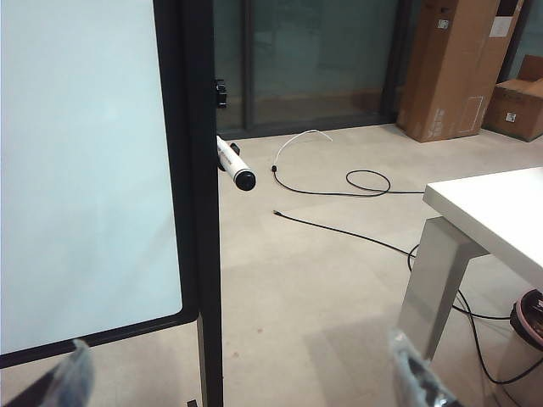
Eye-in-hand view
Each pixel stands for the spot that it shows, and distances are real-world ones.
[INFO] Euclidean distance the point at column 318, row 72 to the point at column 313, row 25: 1 ft
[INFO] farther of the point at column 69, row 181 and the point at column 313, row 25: The point at column 313, row 25
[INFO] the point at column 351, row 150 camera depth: 8 ft
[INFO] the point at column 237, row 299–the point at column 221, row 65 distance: 5 ft
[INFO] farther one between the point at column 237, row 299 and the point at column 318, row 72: The point at column 318, row 72
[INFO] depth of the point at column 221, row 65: 7 ft
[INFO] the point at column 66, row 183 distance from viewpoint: 1 ft
